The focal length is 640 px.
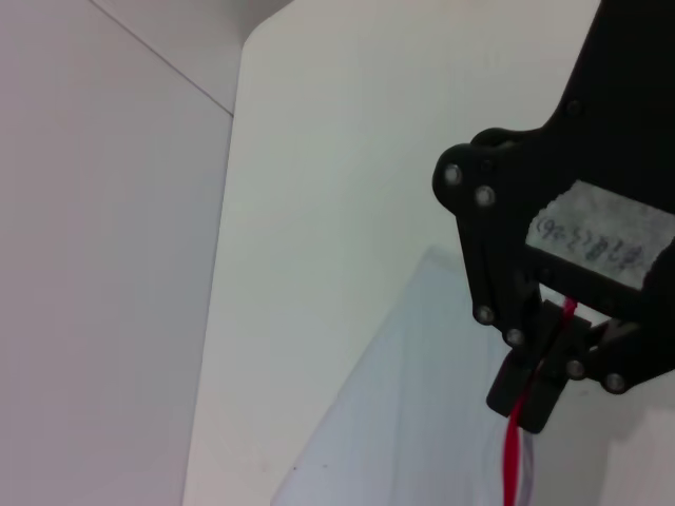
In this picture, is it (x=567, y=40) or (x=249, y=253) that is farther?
(x=249, y=253)

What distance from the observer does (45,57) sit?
38.8cm

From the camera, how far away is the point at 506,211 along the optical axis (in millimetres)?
102

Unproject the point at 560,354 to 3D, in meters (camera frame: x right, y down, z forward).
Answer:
(0.039, 0.017, 0.109)

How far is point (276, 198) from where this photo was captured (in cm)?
44.2

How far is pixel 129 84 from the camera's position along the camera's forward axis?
43.8 centimetres

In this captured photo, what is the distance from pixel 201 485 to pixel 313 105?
26.1cm

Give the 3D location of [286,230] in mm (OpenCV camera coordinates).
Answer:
(-29, -17, 422)

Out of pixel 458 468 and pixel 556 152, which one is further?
pixel 458 468

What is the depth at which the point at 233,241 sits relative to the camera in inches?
18.65

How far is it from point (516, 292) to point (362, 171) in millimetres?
269

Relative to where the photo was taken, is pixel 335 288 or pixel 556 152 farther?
pixel 335 288

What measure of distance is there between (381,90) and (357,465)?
0.208 m

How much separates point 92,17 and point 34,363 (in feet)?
0.723

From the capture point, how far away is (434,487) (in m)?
0.280

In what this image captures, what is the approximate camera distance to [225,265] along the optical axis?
476 millimetres

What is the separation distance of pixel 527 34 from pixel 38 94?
27.7cm

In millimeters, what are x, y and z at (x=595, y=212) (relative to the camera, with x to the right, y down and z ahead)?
(39, -6, 95)

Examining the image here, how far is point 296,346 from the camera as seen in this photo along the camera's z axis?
382 millimetres

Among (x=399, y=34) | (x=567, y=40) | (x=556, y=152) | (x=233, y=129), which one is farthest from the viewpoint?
(x=233, y=129)

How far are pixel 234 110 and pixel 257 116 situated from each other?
38 millimetres

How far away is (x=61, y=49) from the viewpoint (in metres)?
0.397

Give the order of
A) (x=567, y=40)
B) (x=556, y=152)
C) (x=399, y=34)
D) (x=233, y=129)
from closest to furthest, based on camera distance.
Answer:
(x=556, y=152) < (x=567, y=40) < (x=399, y=34) < (x=233, y=129)
